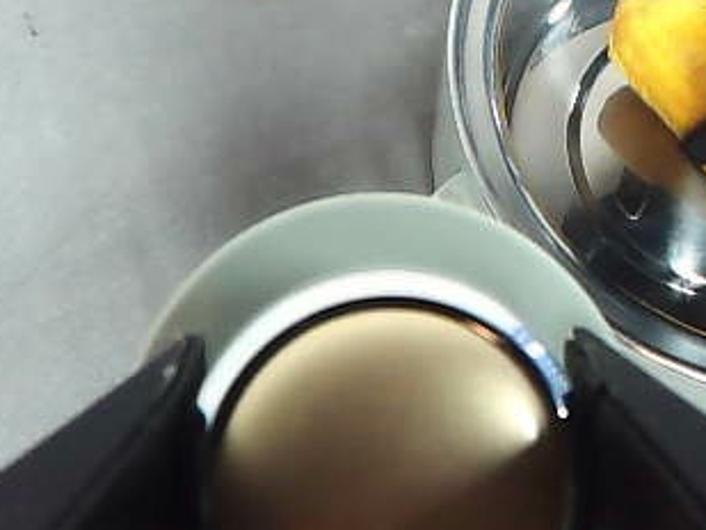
Between pixel (455, 366) and the corn at (693, 78), the object deeper in the scene is the corn at (693, 78).
The distance from the camera to pixel (551, 389) is 11 cm.
The estimated depth of pixel (135, 151) from the camera is 51 cm.
The depth of pixel (243, 74) is 51 cm.
Looking through the camera, pixel (437, 46) is about 50 cm away.
